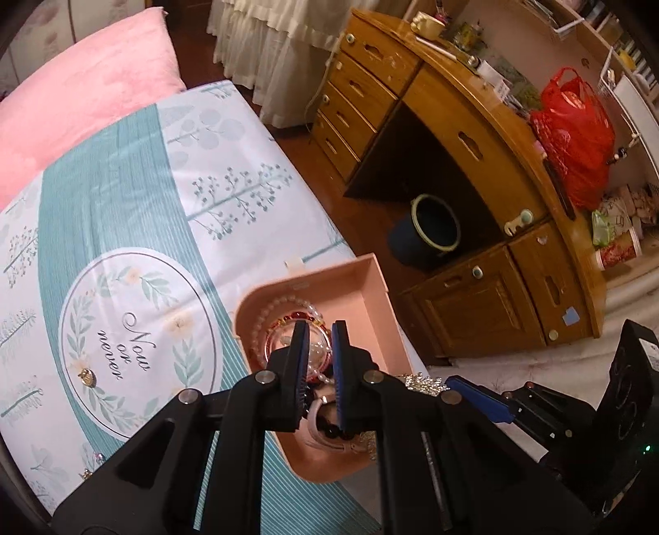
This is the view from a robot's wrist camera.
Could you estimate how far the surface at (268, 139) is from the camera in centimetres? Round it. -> 30
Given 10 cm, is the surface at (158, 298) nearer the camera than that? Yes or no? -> no
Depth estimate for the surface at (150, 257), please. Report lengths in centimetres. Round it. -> 21
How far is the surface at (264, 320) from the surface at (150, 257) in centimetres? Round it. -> 14
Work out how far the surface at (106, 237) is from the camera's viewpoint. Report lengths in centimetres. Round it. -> 20
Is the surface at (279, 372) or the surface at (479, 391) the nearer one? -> surface at (279, 372)
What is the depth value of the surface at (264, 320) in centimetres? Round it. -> 22
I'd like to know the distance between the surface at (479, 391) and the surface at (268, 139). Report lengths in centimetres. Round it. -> 35
